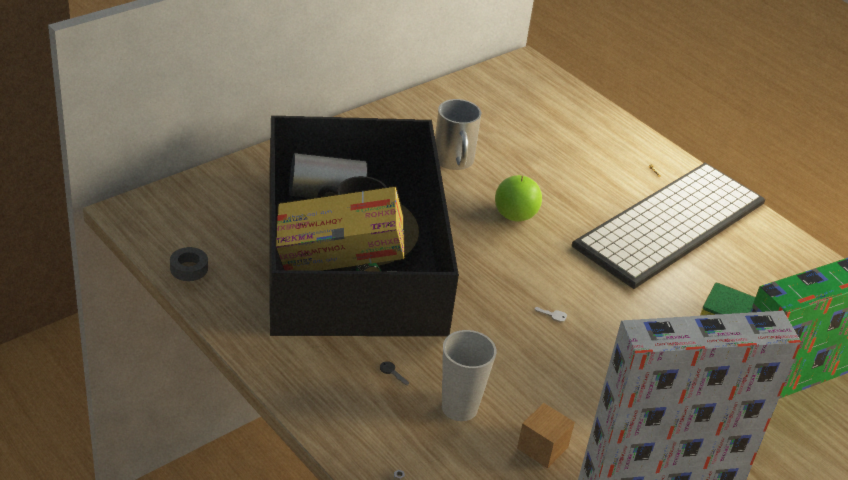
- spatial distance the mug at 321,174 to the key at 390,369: 0.36 m.
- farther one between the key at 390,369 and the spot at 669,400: The key at 390,369.
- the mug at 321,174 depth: 1.98 m.
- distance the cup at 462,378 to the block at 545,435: 0.13 m.
